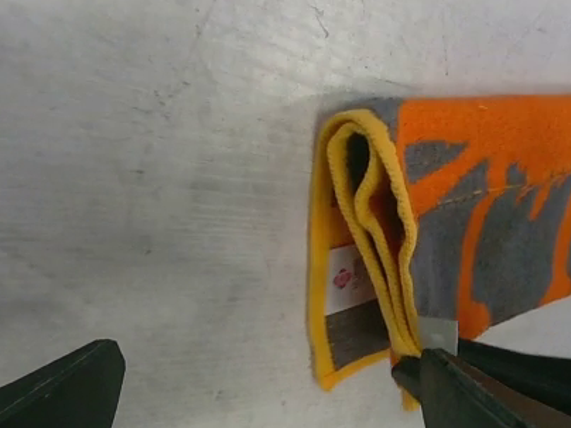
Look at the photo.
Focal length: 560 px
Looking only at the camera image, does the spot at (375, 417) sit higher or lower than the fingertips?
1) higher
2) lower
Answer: 2) lower
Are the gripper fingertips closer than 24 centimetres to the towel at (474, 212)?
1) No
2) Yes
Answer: 2) Yes
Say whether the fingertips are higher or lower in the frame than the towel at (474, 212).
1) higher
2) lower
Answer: 2) lower
